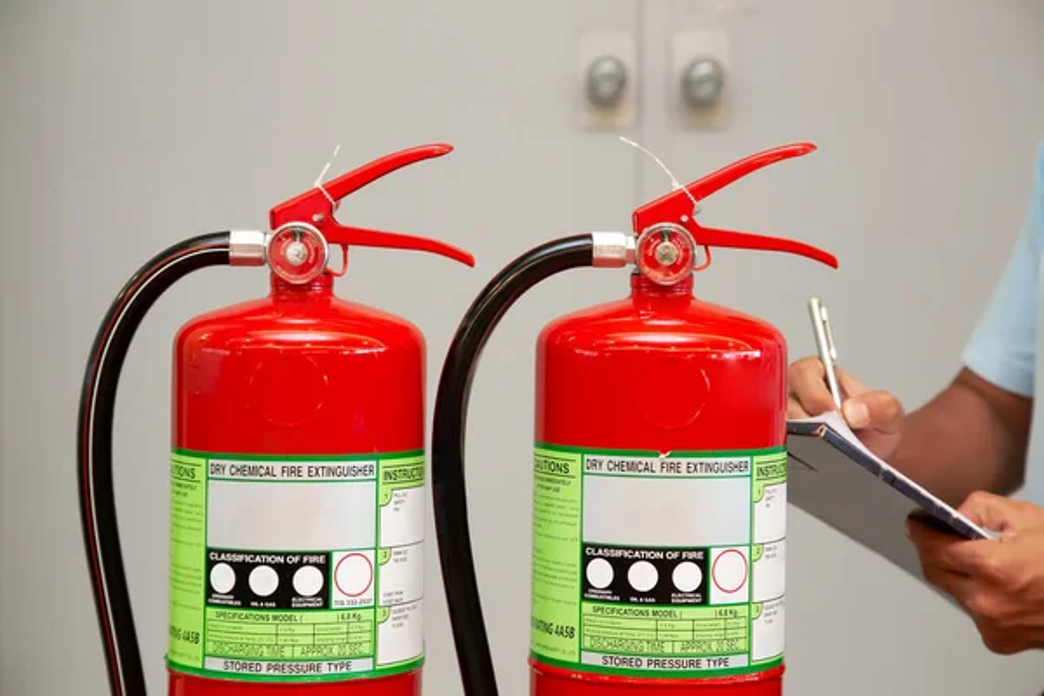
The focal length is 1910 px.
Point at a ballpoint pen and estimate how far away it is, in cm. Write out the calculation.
Location: (825, 347)
Edges: (815, 298), (839, 408)
Size in pixels = √((839 − 815)² + (408 − 298)²) = 113 px
True size ≈ 9.2 cm
Depth = focal length × true size / size in pixels = 1910 × 9.2 / 113 = 155.5 cm
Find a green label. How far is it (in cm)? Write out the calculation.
Location: (296, 566)
Edges: (171, 571), (421, 561)
Size in pixels = √((421 − 171)² + (571 − 561)²) = 250 px
True size ≈ 16.6 cm
Depth = focal length × true size / size in pixels = 1910 × 16.6 / 250 = 126.8 cm
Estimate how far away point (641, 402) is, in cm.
127.2
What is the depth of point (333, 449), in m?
1.267
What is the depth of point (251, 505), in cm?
125.8
